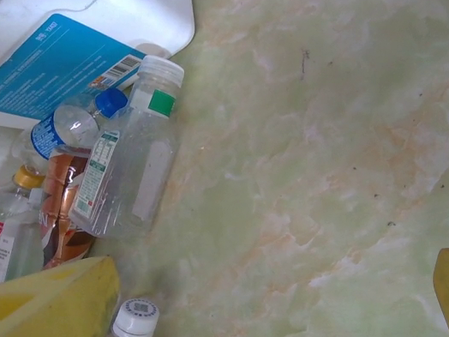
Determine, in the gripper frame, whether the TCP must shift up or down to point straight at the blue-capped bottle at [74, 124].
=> Down
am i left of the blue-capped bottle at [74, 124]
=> No
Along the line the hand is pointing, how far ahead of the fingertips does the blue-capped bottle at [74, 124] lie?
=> 261mm
